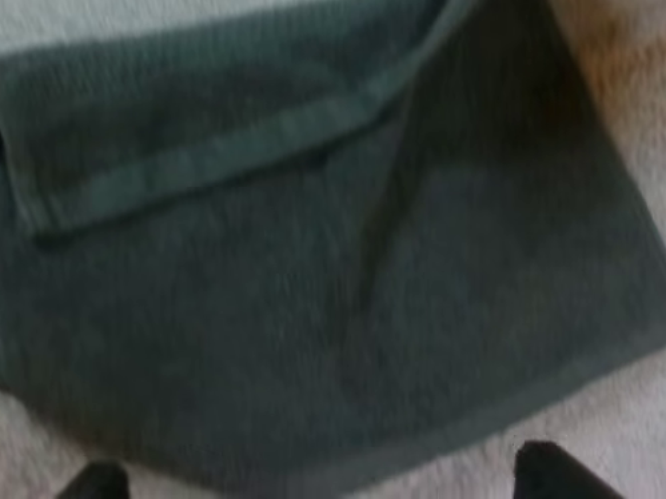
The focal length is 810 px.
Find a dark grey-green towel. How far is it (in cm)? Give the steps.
Location: (290, 251)
Edge pixels: (222, 22), (398, 470)
Apparent span = sqrt((398 - 222)**2 + (470 - 22)**2) = 481 px
Physical span ~ 17.4 cm
Distance = focal length * physical span / apparent span = 810 * 17.4 / 481 = 29.3 cm
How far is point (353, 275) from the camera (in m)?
0.296
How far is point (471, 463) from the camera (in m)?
0.295
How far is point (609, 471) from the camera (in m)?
0.307
